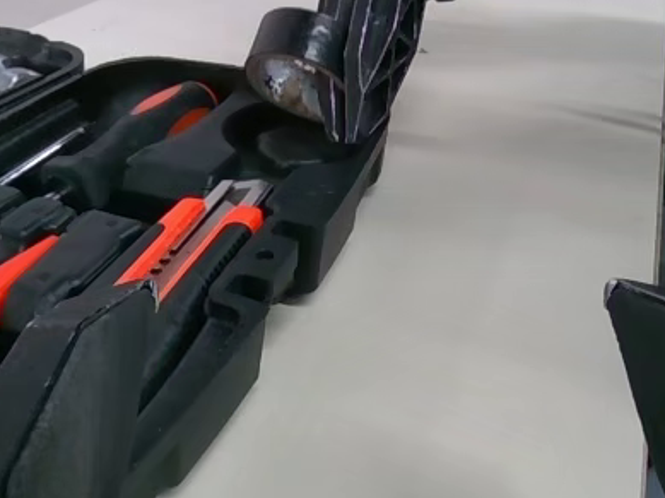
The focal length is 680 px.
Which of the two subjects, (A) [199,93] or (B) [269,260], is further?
(A) [199,93]

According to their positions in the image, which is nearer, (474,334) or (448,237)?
(474,334)

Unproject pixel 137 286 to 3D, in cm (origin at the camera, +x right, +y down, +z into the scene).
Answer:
(-2.9, 0.6, 9.9)

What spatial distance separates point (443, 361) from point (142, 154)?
0.128 metres

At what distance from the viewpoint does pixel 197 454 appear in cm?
15.2

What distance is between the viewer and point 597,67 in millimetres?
374

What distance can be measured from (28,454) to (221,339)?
0.325 feet

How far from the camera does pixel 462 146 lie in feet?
0.957

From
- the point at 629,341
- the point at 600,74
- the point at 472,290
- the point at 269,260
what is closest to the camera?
the point at 629,341

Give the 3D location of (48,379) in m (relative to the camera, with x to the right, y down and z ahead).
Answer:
(-0.030, 0.014, 0.069)

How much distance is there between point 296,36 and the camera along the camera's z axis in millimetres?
230

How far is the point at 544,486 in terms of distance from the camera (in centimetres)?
15.0

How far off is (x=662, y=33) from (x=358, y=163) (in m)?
0.298

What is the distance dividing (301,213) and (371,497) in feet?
0.293

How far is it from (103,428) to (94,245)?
12.0 cm

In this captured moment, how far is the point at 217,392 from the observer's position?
15.2cm

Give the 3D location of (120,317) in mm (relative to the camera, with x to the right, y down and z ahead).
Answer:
(-29, 9, 90)

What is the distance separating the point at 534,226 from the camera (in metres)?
0.241

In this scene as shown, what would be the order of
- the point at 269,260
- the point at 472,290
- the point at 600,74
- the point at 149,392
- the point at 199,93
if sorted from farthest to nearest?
the point at 600,74
the point at 199,93
the point at 472,290
the point at 269,260
the point at 149,392

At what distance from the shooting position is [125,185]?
0.762 feet

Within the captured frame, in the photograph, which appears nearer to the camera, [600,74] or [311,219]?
[311,219]

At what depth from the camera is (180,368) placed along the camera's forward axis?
154 millimetres

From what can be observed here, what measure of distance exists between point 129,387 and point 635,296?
74mm
